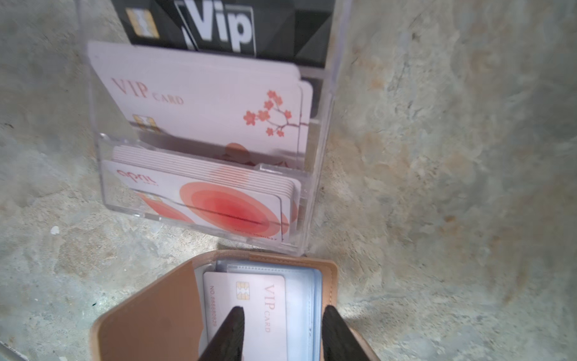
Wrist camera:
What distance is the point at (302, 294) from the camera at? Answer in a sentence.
The point at (302, 294) appears at a camera distance of 13.9 cm.

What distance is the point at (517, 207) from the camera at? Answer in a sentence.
The point at (517, 207) appears at a camera distance of 12.4 cm.

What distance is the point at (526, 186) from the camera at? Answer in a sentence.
The point at (526, 186) appears at a camera distance of 12.3 cm.

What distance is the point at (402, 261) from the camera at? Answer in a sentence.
The point at (402, 261) appears at a camera distance of 13.3 cm.

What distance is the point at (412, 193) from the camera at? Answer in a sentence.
The point at (412, 193) appears at a camera distance of 13.1 cm.

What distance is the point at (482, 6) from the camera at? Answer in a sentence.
The point at (482, 6) appears at a camera distance of 12.1 cm.

